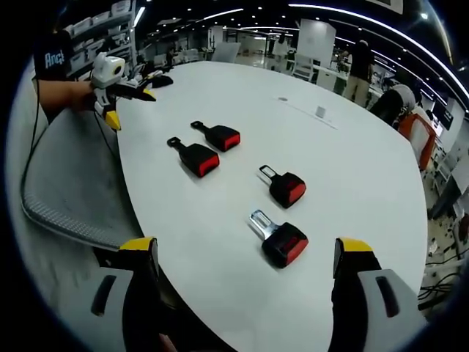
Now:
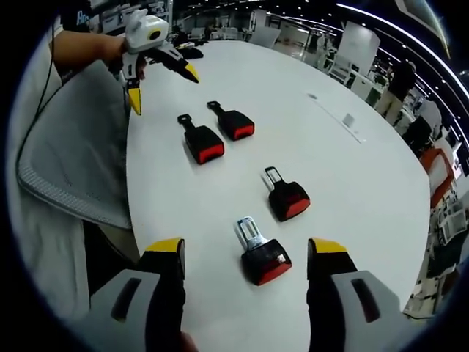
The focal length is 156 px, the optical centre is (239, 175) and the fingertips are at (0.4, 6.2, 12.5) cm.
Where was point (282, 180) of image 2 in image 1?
[276, 174]
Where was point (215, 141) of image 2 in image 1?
[209, 155]
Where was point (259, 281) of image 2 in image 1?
[283, 264]
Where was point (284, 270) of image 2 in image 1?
[303, 248]
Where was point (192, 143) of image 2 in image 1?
[189, 160]
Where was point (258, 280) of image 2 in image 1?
[282, 263]
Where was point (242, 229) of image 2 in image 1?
[255, 221]
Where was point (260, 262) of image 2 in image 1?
[280, 246]
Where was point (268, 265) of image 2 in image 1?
[287, 247]
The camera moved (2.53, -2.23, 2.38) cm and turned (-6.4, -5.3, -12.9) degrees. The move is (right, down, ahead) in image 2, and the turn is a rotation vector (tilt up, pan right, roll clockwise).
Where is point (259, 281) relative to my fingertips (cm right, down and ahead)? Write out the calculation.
In image 1: (283, 264)
Lens distortion: too large to triangulate
Estimated depth ≈ 14.9 cm
Right of the camera ≈ 2.4 cm
Down from the camera ≈ 12.4 cm
From the fingertips = (right, down, depth) − fingertips = (2.4, 12.4, 14.9) − (0.4, 6.2, 12.5) = (2.0, 6.2, 2.4) cm
Would closing now pinch that exact spot? no
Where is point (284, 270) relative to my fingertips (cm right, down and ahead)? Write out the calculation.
In image 1: (303, 248)
Lens distortion: too large to triangulate
Estimated depth ≈ 16.0 cm
Right of the camera ≈ 5.6 cm
Down from the camera ≈ 11.8 cm
From the fingertips = (right, down, depth) − fingertips = (5.6, 11.8, 16.0) − (0.4, 6.2, 12.5) = (5.2, 5.6, 3.5) cm
Would closing now pinch that exact spot? no
